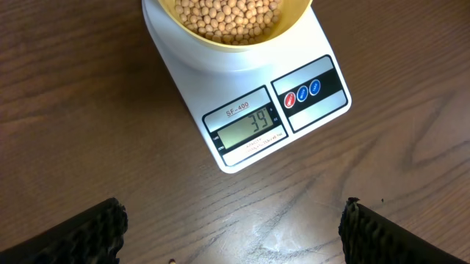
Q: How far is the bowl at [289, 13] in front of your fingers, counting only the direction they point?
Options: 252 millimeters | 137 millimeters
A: 137 millimeters
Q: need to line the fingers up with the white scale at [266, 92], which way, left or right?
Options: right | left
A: right
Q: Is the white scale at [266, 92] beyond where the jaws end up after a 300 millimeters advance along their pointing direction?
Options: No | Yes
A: No
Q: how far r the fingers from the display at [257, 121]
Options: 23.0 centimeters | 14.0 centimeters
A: 14.0 centimeters
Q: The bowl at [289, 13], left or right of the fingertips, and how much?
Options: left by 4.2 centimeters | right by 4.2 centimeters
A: right by 4.2 centimeters
